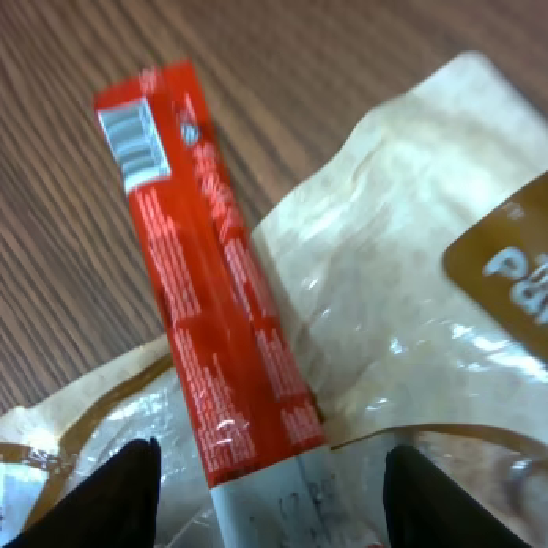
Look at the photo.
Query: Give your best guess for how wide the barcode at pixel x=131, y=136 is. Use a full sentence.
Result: The estimated width of the barcode at pixel x=131, y=136 is 0.014 meters.
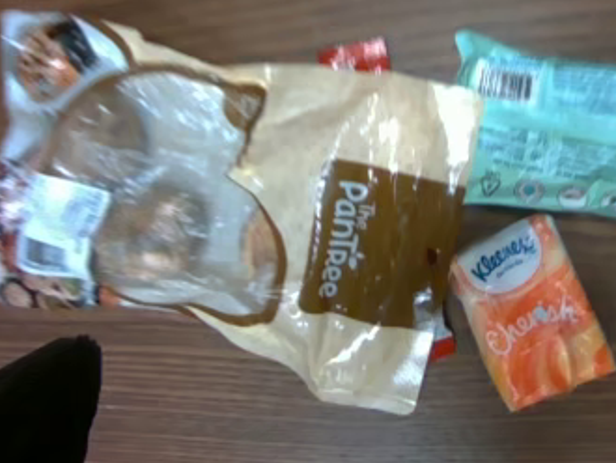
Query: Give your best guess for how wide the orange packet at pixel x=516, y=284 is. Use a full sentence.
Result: The estimated width of the orange packet at pixel x=516, y=284 is 0.050 meters.
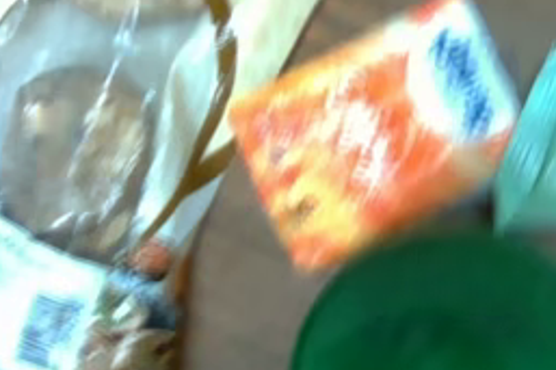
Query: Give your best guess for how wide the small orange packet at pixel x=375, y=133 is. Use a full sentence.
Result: The estimated width of the small orange packet at pixel x=375, y=133 is 0.052 meters.
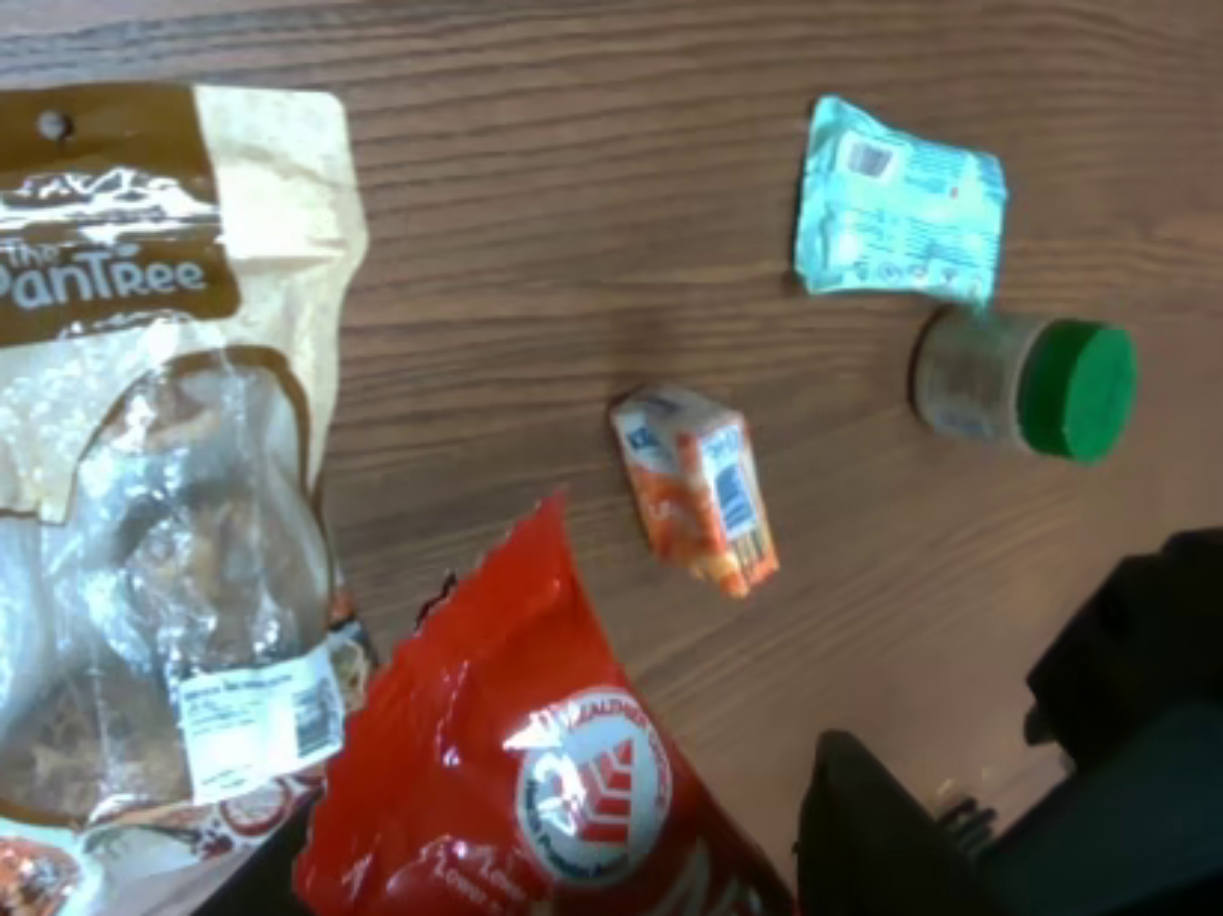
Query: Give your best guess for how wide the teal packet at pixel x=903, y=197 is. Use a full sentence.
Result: The estimated width of the teal packet at pixel x=903, y=197 is 0.068 meters.
